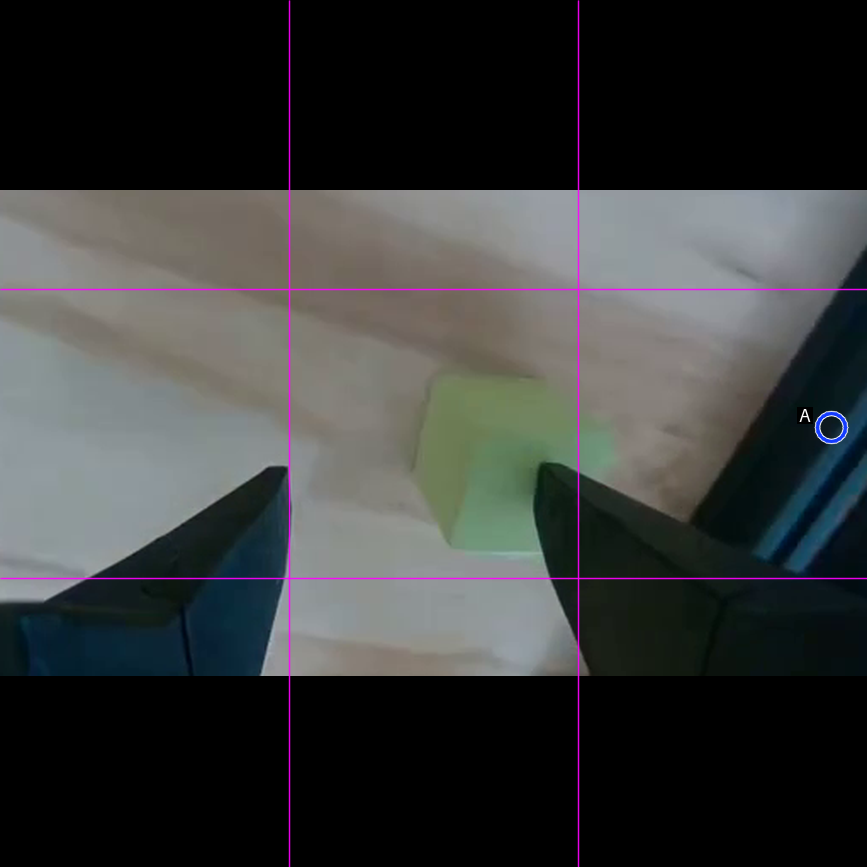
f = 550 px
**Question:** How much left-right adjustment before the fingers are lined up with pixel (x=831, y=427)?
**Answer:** 108 mm to the right, more or less.

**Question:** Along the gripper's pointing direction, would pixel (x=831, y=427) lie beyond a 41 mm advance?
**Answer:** nope

